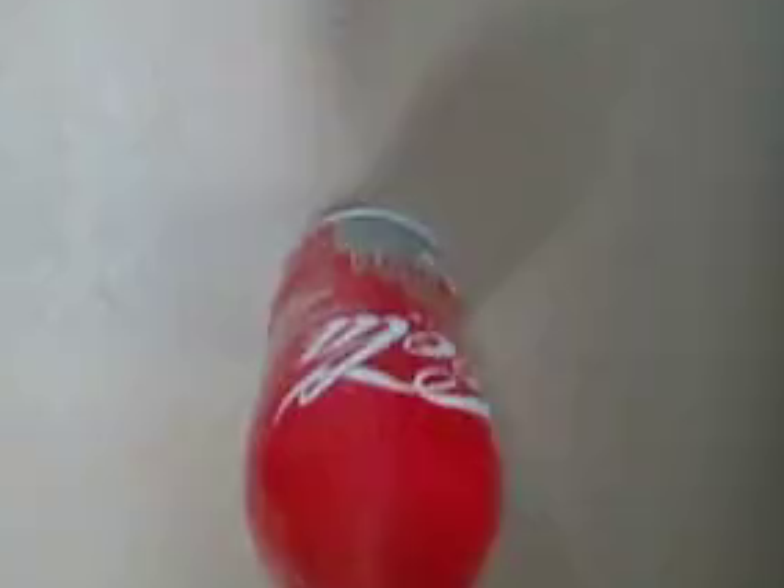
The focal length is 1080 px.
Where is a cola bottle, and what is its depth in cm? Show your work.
Position in the image: (368, 434)
Opposite edges: (255, 534), (495, 534)
Apparent span = 495 - 255 = 240 px
Physical span ≈ 4.5 cm
Distance = focal length * physical span / apparent span = 1080 * 4.5 / 240 = 20.2 cm
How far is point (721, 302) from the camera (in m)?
0.31
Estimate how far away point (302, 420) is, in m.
0.21
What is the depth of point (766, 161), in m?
0.30
